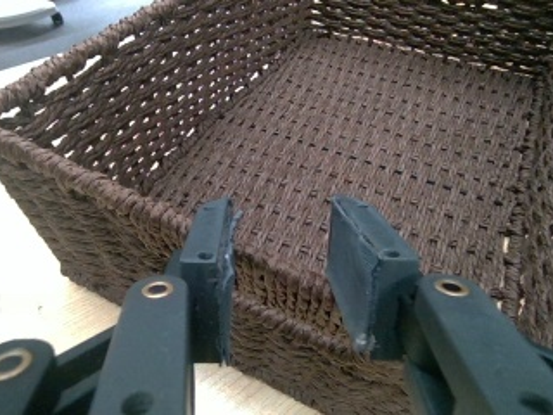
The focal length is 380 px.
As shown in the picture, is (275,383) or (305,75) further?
(305,75)

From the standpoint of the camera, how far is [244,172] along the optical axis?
0.287 metres

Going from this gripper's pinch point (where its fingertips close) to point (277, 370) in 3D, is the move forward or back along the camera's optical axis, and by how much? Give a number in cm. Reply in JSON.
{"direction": "forward", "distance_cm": 6.5}

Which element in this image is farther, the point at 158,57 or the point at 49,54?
the point at 49,54

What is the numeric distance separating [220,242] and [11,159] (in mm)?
124

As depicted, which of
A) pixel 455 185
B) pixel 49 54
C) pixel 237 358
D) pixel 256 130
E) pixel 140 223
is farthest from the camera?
pixel 49 54

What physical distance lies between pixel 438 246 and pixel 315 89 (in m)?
0.187

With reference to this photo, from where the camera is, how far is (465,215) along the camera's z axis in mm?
268

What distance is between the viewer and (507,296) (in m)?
0.231

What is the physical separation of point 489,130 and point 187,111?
0.820 ft

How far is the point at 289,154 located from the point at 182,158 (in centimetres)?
8.5

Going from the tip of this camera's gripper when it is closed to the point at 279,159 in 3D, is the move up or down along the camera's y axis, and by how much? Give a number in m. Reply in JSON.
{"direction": "up", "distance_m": 0.045}

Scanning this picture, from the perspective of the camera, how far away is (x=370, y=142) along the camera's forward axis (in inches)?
12.35

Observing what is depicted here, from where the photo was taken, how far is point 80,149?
0.212 metres

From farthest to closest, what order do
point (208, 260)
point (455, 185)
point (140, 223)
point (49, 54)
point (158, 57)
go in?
point (49, 54) > point (455, 185) > point (158, 57) > point (140, 223) > point (208, 260)

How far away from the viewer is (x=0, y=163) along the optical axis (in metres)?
0.159

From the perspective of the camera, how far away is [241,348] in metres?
0.178

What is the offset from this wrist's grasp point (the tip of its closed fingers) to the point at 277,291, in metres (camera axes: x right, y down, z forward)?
(0.000, 0.020, 0.008)

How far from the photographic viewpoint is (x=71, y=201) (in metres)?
0.154

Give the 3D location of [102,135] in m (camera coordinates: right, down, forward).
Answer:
(-0.109, -0.045, 0.225)

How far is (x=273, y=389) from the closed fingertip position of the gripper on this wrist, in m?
0.123

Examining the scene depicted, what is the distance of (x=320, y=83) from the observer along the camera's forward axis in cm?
36.6

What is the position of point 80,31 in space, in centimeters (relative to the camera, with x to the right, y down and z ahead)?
(-86.7, -77.6, 157.7)

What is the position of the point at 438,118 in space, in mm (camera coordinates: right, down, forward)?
(138, -77, 335)

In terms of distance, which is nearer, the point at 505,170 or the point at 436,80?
the point at 505,170

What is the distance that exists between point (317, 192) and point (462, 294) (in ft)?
0.683

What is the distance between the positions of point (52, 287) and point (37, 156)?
0.119 meters
